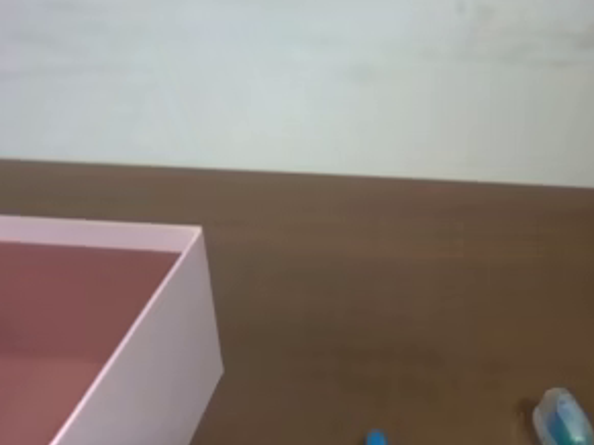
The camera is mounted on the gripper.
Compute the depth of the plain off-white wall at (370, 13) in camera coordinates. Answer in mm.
560
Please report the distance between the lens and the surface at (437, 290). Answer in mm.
448
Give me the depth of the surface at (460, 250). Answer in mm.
496
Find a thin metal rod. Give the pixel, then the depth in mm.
thin metal rod not visible
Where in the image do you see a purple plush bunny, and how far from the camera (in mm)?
can't see any purple plush bunny
